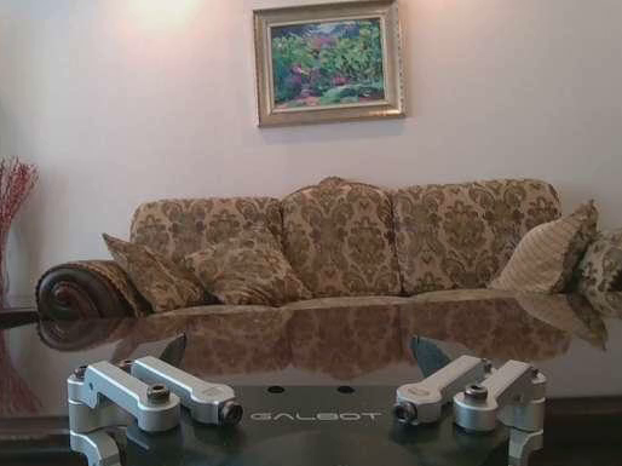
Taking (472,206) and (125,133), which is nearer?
(472,206)

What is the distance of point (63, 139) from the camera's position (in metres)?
2.425

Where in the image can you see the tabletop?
[294, 335]

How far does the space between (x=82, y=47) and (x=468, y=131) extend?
2074 millimetres

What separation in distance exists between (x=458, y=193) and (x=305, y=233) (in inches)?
27.34

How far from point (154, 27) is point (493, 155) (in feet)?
6.166

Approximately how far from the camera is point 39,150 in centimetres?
242.1

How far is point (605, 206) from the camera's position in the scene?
239.3cm

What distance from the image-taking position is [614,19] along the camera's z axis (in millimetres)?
2460

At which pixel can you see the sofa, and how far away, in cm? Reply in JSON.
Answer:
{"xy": [343, 245], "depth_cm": 210.8}

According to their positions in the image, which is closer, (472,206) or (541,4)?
(472,206)

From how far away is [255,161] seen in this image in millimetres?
2425

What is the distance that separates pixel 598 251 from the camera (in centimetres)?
161.8

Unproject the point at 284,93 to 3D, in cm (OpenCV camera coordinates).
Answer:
(-13.7, -71.8, 243.9)

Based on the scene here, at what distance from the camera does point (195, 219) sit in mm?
2127

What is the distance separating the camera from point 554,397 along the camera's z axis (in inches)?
16.59

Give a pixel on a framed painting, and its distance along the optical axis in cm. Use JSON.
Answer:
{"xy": [327, 59], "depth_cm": 244.2}

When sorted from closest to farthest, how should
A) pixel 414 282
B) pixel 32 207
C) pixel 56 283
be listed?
pixel 56 283, pixel 414 282, pixel 32 207

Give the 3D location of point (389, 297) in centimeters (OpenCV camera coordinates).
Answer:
(32.1, 26.7, 199.2)

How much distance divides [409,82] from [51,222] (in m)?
1.999
